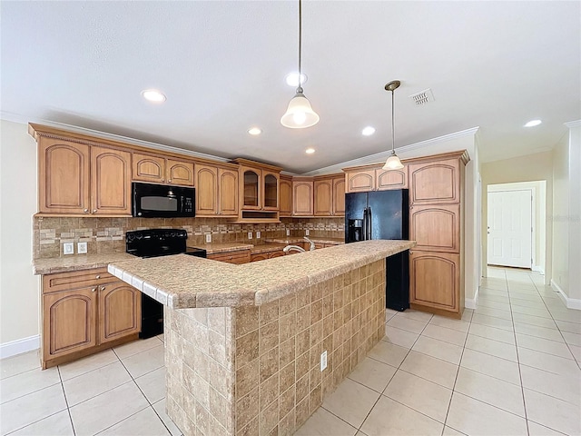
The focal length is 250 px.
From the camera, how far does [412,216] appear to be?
11.1ft

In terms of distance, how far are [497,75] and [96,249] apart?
4.28 meters

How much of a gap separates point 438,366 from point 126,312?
3.03m

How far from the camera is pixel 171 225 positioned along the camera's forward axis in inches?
138

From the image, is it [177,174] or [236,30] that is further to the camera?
[177,174]

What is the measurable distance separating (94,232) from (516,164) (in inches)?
278

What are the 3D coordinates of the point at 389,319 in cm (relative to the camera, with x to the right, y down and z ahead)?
(127, 129, 315)

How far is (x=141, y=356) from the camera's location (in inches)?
93.0

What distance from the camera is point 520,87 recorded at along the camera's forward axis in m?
2.17

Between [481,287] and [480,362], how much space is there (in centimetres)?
301

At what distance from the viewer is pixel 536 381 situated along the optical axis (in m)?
1.93

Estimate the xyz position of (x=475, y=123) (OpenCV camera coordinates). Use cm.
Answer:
(223, -115, 298)

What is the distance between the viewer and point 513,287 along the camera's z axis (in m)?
4.53

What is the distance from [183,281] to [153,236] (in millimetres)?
2601

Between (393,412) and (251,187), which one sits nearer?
(393,412)

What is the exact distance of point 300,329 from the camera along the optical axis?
4.88ft

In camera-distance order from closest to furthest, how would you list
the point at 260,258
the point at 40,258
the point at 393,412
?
the point at 393,412 < the point at 40,258 < the point at 260,258

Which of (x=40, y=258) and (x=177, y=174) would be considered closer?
(x=40, y=258)

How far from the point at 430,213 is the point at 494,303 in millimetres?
1852

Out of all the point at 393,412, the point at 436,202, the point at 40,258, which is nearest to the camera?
the point at 393,412

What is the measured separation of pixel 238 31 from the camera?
1447mm

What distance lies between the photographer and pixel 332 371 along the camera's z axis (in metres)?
1.82

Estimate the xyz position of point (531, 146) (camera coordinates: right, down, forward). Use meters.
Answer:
(4.05, -1.20, 4.15)
